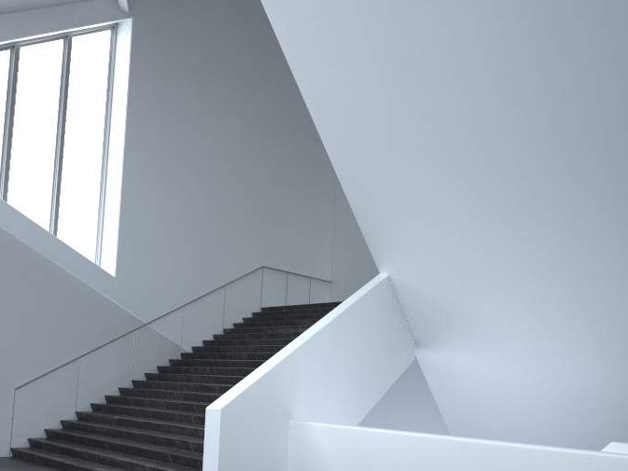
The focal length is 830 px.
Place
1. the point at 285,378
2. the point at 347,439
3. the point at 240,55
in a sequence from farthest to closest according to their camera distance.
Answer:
the point at 240,55
the point at 285,378
the point at 347,439

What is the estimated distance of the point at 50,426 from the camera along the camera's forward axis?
15.8 m

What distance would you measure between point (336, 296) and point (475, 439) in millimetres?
15271

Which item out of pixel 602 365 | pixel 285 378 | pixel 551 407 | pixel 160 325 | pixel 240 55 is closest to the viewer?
pixel 285 378

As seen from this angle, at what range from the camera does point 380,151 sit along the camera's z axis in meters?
12.7

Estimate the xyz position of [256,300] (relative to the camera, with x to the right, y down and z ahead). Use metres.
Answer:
(-1.52, 1.72, 21.61)

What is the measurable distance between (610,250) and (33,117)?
11588 mm

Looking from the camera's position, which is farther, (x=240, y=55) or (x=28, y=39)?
(x=240, y=55)

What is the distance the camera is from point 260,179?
22.2 metres

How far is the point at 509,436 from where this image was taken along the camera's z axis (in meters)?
17.1

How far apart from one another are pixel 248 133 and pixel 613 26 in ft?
46.9

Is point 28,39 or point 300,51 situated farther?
point 28,39

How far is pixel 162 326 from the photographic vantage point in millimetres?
18647

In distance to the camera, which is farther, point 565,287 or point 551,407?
point 551,407

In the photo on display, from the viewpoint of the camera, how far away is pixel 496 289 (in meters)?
13.3

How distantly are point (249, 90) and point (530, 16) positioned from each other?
45.1ft

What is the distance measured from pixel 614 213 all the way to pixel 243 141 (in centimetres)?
1283

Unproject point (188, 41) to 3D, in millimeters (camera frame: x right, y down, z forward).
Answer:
(-3032, -4684, 20132)

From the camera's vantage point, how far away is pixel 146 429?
14176 mm

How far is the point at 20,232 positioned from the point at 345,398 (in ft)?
23.2

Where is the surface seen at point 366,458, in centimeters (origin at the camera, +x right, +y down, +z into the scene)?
(66, 282, 1041)

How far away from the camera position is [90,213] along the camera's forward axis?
1790 centimetres

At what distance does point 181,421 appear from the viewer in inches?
551
